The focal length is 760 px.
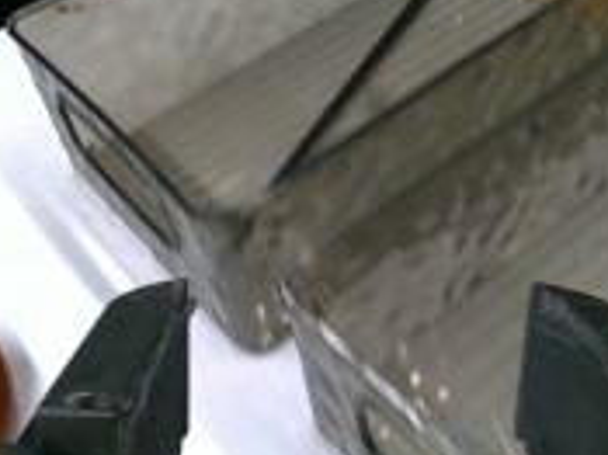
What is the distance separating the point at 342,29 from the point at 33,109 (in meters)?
0.168

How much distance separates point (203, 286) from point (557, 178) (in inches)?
5.27

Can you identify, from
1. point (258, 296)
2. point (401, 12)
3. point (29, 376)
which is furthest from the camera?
point (401, 12)

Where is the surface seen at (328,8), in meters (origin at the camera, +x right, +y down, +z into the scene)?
(0.013, -0.116, 0.414)

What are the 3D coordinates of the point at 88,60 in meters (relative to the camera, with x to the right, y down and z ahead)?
(-0.097, -0.074, 0.340)

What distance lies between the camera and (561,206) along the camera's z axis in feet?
0.968

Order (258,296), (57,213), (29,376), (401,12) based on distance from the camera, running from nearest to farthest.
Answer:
(258,296), (29,376), (57,213), (401,12)

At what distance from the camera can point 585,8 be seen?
0.284 metres

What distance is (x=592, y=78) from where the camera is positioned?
251mm

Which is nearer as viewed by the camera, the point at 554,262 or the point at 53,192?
the point at 554,262

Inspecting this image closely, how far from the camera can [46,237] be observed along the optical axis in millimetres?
333

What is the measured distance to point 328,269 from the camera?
211 mm

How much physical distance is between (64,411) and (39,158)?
1.072ft

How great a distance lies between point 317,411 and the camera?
0.237m

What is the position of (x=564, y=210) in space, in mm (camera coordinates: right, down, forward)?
(102, -6, 300)

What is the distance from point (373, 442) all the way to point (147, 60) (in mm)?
226

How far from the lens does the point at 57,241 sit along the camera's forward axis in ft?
1.082

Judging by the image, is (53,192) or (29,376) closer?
(29,376)

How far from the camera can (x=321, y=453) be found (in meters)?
0.246

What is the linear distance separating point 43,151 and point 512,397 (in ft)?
0.828

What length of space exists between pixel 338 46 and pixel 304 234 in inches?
7.01

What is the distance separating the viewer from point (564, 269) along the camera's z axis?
28.5 cm
